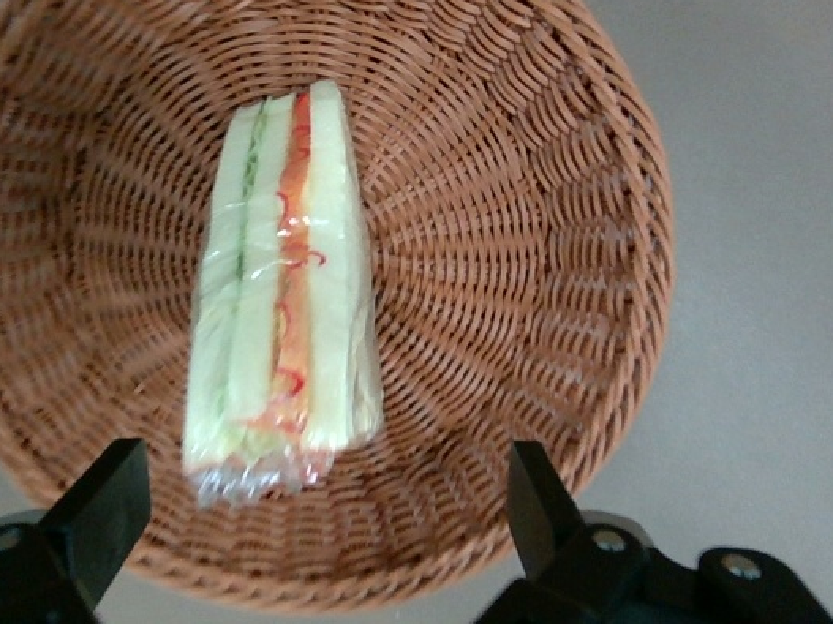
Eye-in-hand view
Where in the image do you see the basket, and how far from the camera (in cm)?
(533, 229), 27.4 cm
